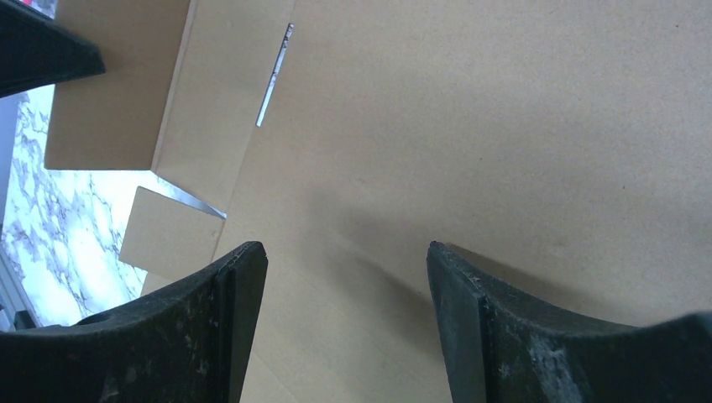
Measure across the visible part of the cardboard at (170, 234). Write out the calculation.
Real size ≈ 5.2 cm
Edge pixels: (155, 274), (182, 204)
Apparent size = √((182 - 155)² + (274 - 204)²) = 75 px
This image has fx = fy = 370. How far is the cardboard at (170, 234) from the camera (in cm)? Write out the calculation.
Depth = focal length · real size / apparent size = 370 · 5.2 / 75 = 25.7 cm
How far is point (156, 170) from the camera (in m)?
0.277
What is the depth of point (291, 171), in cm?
19.9
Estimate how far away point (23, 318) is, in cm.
45.2
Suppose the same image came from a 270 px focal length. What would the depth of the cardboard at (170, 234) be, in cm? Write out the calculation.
Depth = focal length · real size / apparent size = 270 · 5.2 / 75 = 18.7 cm
